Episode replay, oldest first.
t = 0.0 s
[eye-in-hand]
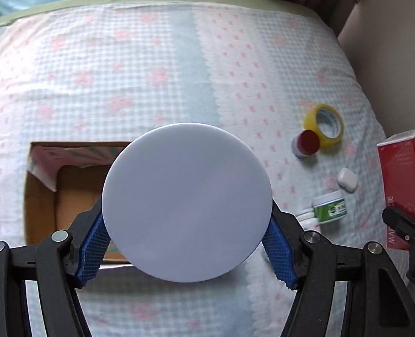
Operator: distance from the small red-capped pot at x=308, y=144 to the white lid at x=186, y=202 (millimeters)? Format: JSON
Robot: {"answer_mm": 437}
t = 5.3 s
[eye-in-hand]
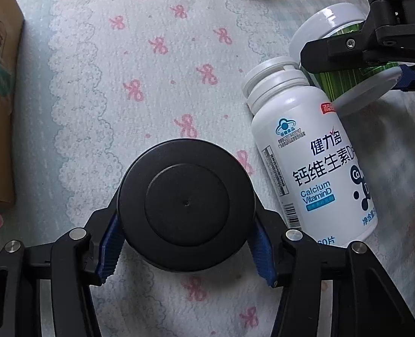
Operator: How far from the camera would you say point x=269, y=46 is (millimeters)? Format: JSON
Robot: {"answer_mm": 158}
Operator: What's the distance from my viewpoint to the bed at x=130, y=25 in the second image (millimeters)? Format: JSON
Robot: {"answer_mm": 140}
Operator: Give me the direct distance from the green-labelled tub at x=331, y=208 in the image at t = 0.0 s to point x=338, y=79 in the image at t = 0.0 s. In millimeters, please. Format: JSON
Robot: {"answer_mm": 404}
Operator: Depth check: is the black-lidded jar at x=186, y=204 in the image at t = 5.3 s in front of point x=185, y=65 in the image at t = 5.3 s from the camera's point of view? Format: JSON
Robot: {"answer": true}
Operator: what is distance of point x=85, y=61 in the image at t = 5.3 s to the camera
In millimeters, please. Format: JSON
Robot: {"answer_mm": 129}
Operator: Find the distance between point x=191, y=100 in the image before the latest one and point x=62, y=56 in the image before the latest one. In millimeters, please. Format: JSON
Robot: {"answer_mm": 341}
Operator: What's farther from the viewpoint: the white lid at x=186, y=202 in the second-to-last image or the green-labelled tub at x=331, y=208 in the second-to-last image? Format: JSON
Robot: {"answer": "green-labelled tub"}
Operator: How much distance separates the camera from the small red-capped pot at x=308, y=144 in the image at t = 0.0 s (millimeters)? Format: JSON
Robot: {"answer_mm": 458}
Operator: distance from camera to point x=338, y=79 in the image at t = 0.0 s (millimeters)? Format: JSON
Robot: {"answer_mm": 581}
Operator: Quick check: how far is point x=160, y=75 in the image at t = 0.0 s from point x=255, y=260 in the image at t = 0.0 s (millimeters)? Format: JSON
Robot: {"answer_mm": 428}
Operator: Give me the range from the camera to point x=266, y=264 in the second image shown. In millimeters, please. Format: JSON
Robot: {"answer_mm": 79}
